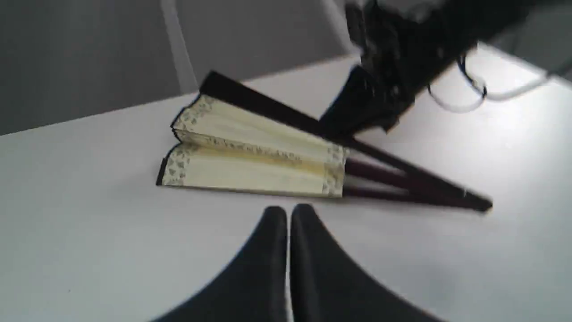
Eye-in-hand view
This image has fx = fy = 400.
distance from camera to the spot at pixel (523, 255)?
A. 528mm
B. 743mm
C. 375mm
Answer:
C. 375mm
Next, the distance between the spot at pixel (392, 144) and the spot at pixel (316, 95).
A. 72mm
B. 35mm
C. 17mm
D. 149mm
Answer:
D. 149mm
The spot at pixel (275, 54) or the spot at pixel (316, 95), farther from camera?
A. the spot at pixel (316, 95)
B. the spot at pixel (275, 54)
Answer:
B. the spot at pixel (275, 54)
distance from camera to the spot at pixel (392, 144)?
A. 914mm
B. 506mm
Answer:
B. 506mm
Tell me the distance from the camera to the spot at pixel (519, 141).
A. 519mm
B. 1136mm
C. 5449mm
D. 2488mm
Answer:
A. 519mm
